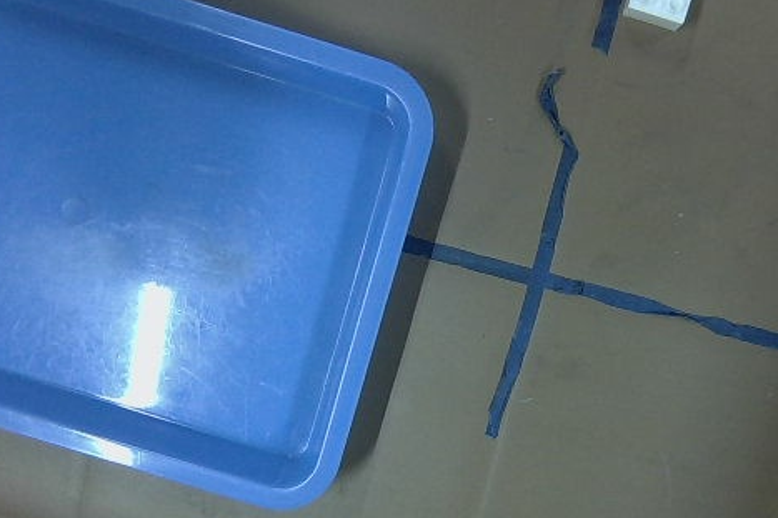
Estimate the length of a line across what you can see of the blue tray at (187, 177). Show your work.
True size ≈ 26.3 cm
Edges: (70, 447), (204, 5)
Size in pixels = √((204 - 70)² + (447 - 5)²) = 462 px
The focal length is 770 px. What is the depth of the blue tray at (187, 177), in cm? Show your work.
Depth = focal length × true size / size in pixels = 770 × 26.3 / 462 = 43.8 cm
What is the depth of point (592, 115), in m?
0.446
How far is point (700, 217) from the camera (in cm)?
45.4
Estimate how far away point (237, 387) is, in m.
0.473
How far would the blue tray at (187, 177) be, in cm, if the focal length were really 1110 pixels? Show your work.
Depth = focal length × true size / size in pixels = 1110 × 26.3 / 462 = 63.2 cm
